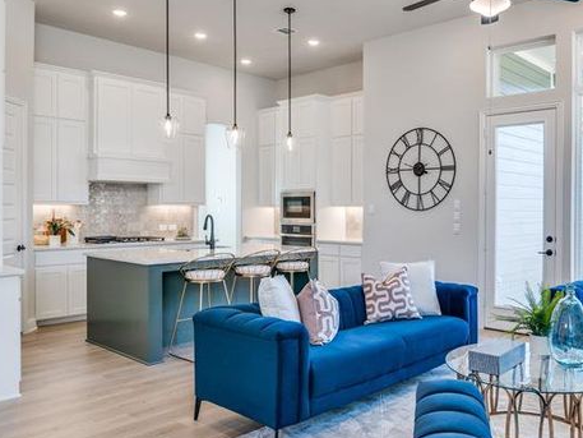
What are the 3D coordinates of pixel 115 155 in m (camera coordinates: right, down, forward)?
(-2.07, -0.77, 6.89)

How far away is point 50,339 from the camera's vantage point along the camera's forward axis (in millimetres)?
5794

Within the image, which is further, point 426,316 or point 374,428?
point 426,316

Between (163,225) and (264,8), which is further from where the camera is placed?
(163,225)

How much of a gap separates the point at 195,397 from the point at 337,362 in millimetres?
966

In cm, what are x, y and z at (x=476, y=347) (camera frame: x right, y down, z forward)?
(94, 65, 264)

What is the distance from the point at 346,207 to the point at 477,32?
309 centimetres

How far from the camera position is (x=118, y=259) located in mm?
5123

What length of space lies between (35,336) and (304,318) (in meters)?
3.61

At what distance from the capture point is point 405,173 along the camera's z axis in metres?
6.54

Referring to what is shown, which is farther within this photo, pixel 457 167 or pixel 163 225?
pixel 163 225

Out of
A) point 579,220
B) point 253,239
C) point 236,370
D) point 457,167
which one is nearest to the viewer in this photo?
point 236,370

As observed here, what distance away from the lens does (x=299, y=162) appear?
8097 mm

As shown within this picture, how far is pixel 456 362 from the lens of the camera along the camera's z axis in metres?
2.80

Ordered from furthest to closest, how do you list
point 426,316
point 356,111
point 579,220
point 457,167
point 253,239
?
point 253,239 → point 356,111 → point 457,167 → point 579,220 → point 426,316

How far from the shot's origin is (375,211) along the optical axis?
687 centimetres

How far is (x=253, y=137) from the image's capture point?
29.1ft

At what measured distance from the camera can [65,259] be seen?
6425mm

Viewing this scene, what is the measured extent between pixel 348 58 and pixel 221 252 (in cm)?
393

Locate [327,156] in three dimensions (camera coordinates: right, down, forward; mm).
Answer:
(542, -898, 7797)

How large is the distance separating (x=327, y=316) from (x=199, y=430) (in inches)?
40.2

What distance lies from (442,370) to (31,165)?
487 cm

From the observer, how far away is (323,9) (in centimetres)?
593
